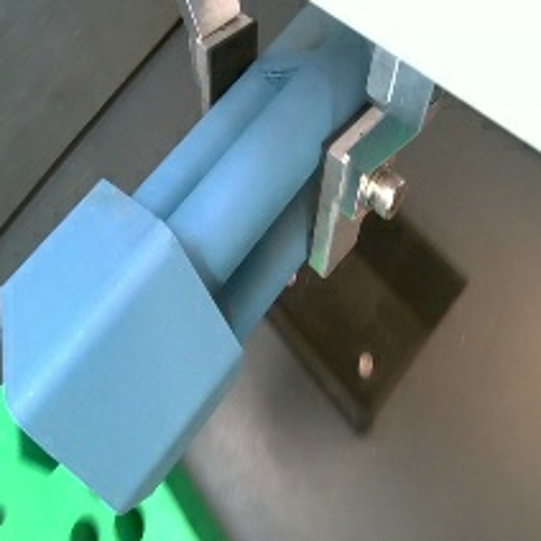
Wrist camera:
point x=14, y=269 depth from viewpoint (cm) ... 36.4
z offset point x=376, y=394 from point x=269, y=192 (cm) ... 17.8
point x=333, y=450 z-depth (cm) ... 29.0
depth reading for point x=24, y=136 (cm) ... 36.1
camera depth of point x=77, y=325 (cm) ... 8.1
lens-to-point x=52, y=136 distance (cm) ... 37.1
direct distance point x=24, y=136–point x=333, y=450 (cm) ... 34.3
